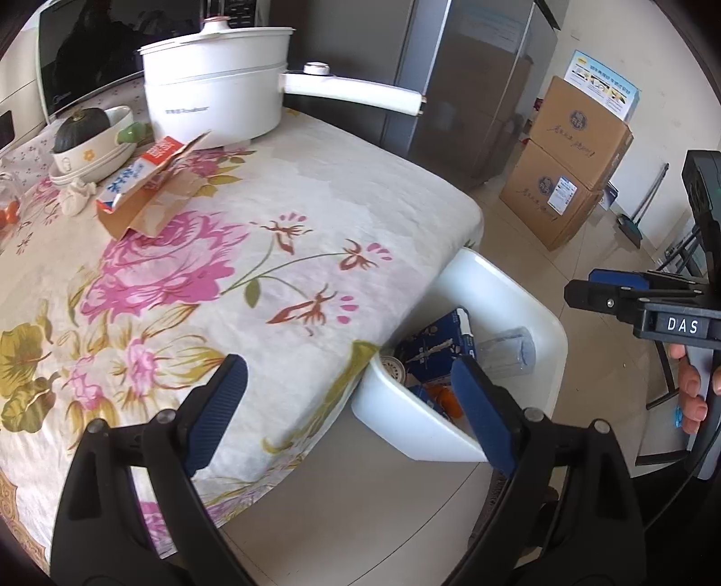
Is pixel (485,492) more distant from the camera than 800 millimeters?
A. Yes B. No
B
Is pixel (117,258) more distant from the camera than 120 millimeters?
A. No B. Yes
B
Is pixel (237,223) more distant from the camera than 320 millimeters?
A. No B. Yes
A
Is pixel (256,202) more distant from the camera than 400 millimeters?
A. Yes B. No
B
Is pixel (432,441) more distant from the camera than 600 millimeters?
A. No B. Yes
A
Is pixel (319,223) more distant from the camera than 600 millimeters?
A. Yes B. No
B
